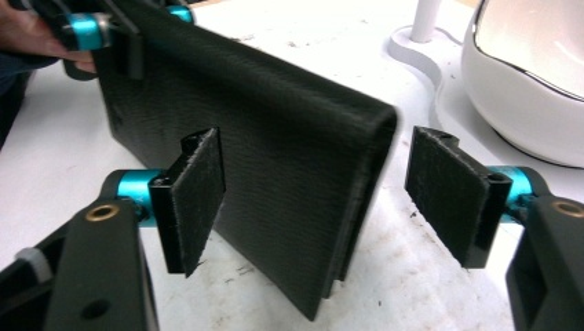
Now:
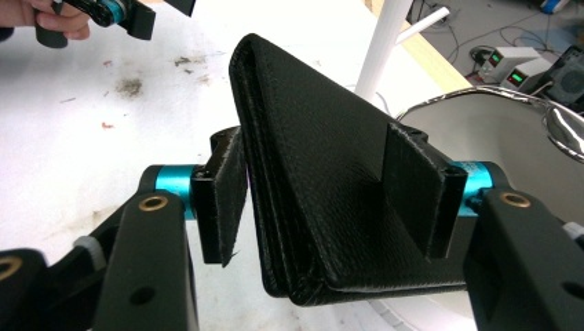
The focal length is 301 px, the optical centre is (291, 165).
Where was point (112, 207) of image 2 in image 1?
hidden
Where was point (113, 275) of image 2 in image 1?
on the gripper
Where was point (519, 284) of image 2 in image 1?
on the gripper
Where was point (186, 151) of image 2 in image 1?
hidden
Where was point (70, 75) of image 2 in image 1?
hidden
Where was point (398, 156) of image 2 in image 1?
on the gripper
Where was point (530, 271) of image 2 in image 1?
on the gripper
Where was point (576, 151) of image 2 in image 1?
out of view
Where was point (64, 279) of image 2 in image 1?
on the gripper
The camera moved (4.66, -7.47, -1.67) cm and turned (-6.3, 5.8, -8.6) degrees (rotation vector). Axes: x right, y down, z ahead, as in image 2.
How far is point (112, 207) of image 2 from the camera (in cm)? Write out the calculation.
Match in image 1: hidden, so can't triangulate
Depth by eye ~ 22.7 cm
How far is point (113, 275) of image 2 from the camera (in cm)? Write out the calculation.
Match in image 1: it moves with the camera, so can't triangulate
Depth by eye ~ 5.2 cm
